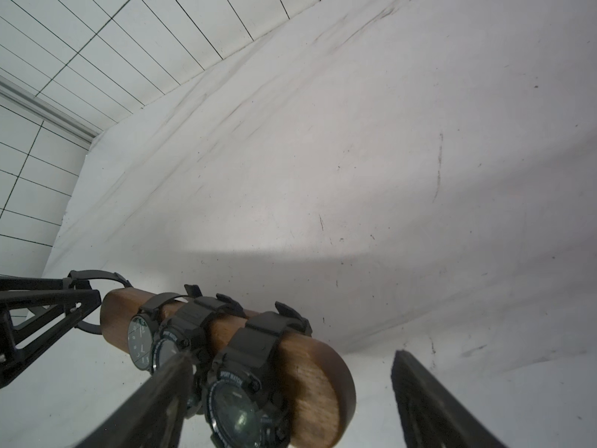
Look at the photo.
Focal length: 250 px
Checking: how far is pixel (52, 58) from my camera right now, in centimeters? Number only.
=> 50.8
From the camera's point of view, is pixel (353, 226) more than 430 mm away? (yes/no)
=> no
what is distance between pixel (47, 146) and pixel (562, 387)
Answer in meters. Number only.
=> 1.005
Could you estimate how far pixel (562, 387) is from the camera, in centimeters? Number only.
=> 14.9
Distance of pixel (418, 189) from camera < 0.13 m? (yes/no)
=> no
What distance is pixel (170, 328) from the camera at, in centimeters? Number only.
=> 16.9
